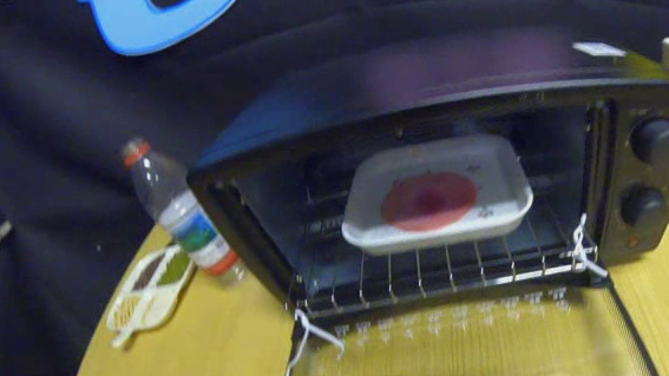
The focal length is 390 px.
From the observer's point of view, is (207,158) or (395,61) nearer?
(207,158)

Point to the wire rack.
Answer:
[443,274]

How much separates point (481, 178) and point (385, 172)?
3.89 inches

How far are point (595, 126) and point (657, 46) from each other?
0.628m

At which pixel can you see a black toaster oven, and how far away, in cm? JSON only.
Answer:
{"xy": [454, 177], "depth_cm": 33.8}

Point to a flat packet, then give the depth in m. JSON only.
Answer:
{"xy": [150, 295], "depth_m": 0.497}

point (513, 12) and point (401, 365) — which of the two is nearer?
point (401, 365)

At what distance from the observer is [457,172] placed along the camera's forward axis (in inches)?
13.49

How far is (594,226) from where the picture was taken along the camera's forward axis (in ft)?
0.802

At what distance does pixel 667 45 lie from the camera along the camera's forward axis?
1.233ft

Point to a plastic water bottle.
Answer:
[181, 212]

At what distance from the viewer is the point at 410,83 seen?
24.9 centimetres

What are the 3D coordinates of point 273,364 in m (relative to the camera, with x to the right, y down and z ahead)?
(-0.065, 0.179, 0.320)

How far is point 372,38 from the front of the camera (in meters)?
0.600

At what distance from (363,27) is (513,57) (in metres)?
0.396

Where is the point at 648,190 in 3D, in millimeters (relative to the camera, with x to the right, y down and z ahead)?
(214, -13, 208)

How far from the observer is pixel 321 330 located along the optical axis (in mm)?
291

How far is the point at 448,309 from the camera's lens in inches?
11.91

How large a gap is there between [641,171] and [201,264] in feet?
1.426

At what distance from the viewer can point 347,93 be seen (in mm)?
267

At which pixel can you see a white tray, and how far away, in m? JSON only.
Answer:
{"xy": [490, 222], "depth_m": 0.268}

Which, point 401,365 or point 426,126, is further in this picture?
point 401,365
